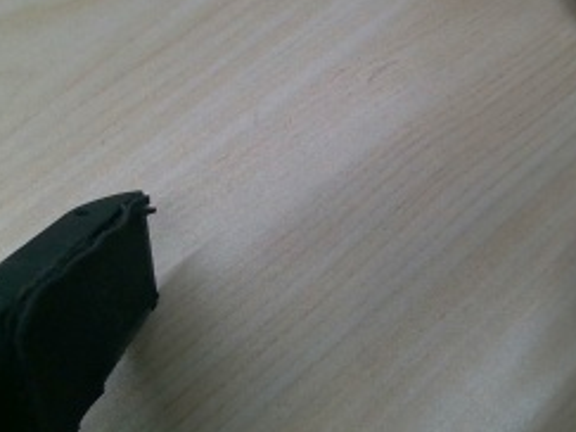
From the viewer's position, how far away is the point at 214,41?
131 millimetres

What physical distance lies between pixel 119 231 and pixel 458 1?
0.105 meters

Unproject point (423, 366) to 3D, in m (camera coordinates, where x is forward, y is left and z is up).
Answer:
(0.096, -0.026, -0.028)

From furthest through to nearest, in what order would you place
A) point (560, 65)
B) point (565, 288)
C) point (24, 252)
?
point (560, 65), point (565, 288), point (24, 252)

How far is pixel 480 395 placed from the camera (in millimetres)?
93

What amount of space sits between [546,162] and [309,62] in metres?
0.061

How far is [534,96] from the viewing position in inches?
4.61

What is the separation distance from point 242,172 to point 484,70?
0.210ft

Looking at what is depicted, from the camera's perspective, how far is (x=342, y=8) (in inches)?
5.22

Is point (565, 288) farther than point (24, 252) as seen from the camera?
Yes

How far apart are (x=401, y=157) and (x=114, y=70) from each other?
74 mm

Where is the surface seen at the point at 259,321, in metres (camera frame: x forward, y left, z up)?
(0.103, 0.005, -0.020)

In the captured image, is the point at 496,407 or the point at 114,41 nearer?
the point at 496,407

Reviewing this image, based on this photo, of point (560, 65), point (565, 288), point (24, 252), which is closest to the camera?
point (24, 252)

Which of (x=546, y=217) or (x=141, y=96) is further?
(x=141, y=96)

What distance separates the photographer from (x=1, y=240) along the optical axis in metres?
0.115

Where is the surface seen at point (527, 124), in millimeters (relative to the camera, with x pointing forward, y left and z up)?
(114, -56, 21)

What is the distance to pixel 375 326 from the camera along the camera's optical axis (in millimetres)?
100

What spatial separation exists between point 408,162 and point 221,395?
61 millimetres

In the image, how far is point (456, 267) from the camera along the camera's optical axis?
0.103m

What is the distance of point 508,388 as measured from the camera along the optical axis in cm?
9.3

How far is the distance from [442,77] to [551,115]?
1.07 inches

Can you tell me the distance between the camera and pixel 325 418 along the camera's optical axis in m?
0.095
